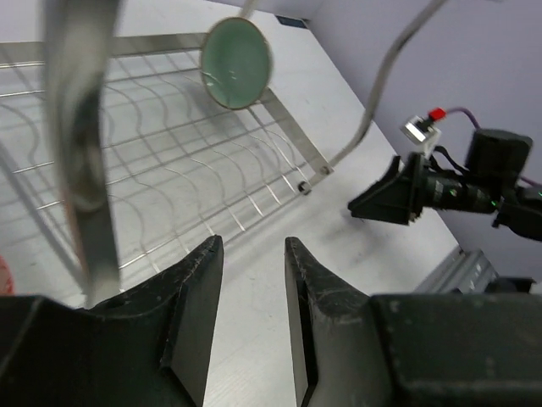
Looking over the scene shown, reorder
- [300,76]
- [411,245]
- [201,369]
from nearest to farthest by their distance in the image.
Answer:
[201,369] → [411,245] → [300,76]

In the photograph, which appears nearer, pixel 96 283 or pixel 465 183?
pixel 96 283

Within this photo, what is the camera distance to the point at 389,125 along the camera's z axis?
84.4cm

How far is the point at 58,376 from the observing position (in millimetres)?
42

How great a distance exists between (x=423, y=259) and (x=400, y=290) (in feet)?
0.391

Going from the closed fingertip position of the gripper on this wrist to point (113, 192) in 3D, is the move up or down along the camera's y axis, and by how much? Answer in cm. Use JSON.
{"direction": "up", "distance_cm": 3.3}

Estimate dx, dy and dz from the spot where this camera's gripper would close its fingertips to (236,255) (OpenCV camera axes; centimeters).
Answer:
(-3.1, 4.7, 28.3)

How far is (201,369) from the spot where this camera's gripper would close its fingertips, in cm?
5.6

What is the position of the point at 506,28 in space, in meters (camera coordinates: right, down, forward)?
(0.470, -0.345, 0.638)

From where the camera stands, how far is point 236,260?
1.406 ft

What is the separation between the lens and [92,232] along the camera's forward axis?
0.160 meters

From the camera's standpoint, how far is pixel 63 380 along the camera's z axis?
4.3 cm

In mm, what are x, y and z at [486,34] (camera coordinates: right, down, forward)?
(446, -346, 661)

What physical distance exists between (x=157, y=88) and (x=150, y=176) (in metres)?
0.160

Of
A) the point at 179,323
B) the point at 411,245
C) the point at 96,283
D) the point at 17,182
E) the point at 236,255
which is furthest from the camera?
the point at 411,245

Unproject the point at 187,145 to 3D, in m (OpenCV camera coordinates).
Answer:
(-0.110, -0.088, 0.476)

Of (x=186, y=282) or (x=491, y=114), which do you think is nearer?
(x=186, y=282)

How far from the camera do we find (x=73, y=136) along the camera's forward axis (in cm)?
12.7

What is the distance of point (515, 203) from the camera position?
429mm

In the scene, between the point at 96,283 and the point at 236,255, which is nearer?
the point at 96,283

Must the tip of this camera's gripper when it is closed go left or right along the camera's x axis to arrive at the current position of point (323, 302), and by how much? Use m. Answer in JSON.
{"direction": "right", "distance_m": 0.018}

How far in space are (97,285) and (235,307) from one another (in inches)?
9.21

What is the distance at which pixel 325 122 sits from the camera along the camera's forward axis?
70.3 centimetres

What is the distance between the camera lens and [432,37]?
28.66 inches

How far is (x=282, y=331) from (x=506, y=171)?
0.360m

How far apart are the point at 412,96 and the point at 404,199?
17.48 inches

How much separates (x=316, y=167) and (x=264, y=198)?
93mm
